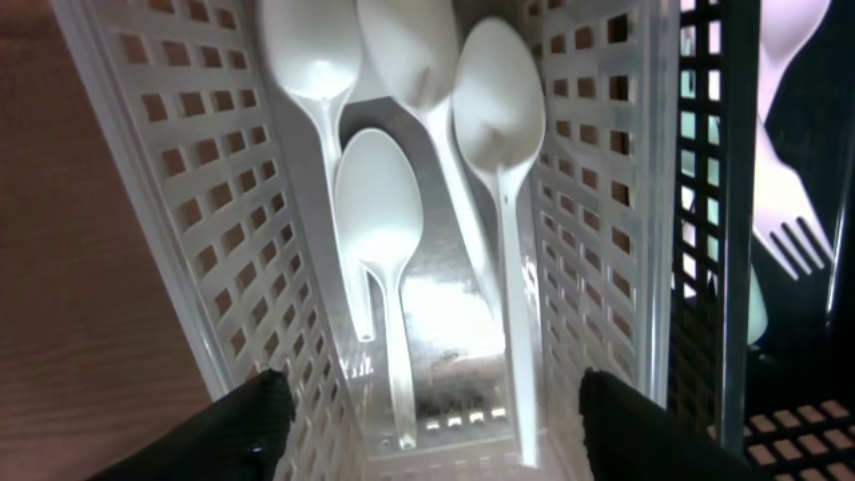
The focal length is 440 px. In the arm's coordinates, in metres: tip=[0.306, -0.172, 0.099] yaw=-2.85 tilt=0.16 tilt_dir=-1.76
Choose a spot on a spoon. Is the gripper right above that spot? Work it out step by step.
Spoon: at (378, 198)
Where the gripper would land: (412, 246)
Gap right in the picture ≈ -0.013 m
Gap up in the picture ≈ 0.022 m
Picture right, in the arm's axes = (cos(yaw), sin(yaw)) = (cos(-2.85), sin(-2.85)) = (-0.958, -0.287)
Picture up, in the arm's axes = (-sin(yaw), cos(yaw)) = (0.287, -0.958)
Move = gap right · picture right + gap up · picture up = -0.013 · (-0.958, -0.287) + 0.022 · (0.287, -0.958) = (0.019, -0.017) m
Target = tip + move = (0.306, -0.172) + (0.019, -0.017) = (0.325, -0.189) m
Length of the move = √(0.019² + (-0.017)²) = 0.025 m
Lined up (within 0.02 m)? 0.025 ≥ 0.02, so no
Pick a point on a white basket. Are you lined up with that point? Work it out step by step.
White basket: at (174, 120)
Where the gripper would land: (412, 246)
Gap right in the picture ≈ -0.061 m
Gap up in the picture ≈ 0.056 m
Picture right, in the arm's axes = (cos(yaw), sin(yaw)) = (cos(-2.85), sin(-2.85)) = (-0.958, -0.287)
Picture up, in the arm's axes = (-sin(yaw), cos(yaw)) = (0.287, -0.958)
Move = gap right · picture right + gap up · picture up = -0.061 · (-0.958, -0.287) + 0.056 · (0.287, -0.958) = (0.075, -0.036) m
Target = tip + move = (0.306, -0.172) + (0.075, -0.036) = (0.381, -0.208) m
Length of the move = √(0.075² + (-0.036)²) = 0.083 m
Lined up (within 0.02 m)? 0.083 ≥ 0.02, so no
